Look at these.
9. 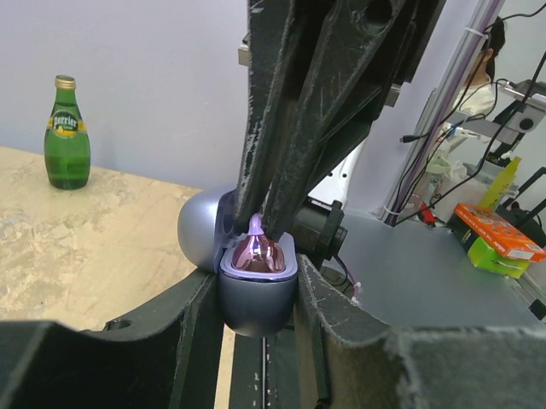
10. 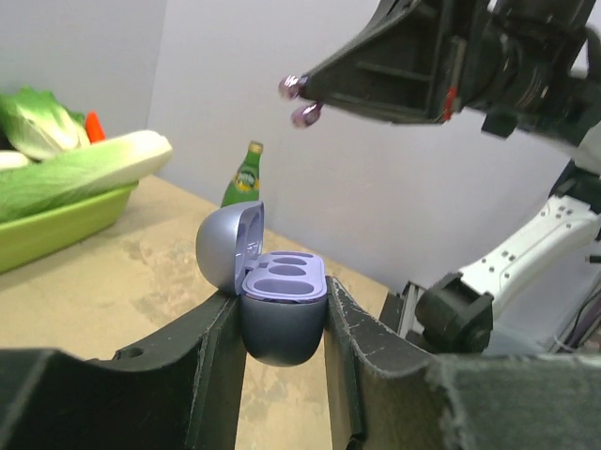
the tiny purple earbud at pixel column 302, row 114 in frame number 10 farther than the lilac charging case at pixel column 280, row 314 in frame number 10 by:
0.109 m
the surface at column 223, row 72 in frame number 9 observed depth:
0.640 m
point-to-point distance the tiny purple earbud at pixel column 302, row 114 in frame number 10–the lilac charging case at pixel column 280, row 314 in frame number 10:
0.142 m
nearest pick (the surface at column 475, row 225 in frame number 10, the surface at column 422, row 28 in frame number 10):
The surface at column 422, row 28 in frame number 10
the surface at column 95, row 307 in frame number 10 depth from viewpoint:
0.436 m
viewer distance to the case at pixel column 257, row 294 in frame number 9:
0.106 m
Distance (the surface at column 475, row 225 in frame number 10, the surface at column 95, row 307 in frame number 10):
0.650 m
